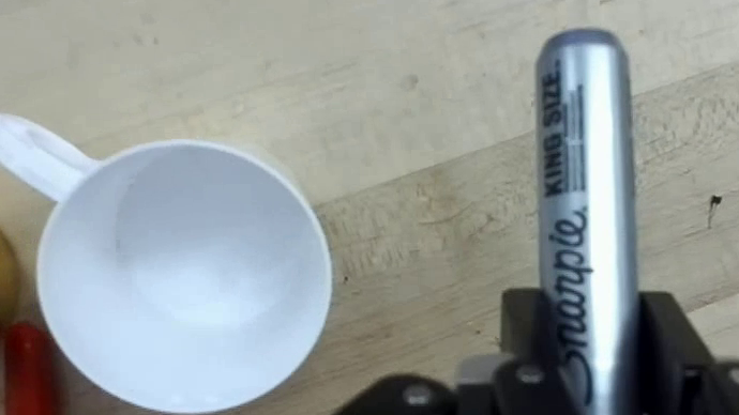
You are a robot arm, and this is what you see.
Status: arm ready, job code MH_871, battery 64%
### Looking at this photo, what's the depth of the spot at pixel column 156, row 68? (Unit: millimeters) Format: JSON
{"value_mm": 278}

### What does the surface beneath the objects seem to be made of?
It seems to be made of light-coloured wood.

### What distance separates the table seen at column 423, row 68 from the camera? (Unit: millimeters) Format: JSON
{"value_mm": 286}

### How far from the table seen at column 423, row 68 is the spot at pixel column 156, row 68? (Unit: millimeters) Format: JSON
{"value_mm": 91}

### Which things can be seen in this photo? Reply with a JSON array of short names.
["white cup with handle", "silver Sharpie marker", "black gripper", "red object", "yellowish object", "wooden surface"]

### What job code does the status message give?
MH_871

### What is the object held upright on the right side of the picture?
A King Size Sharpie marker

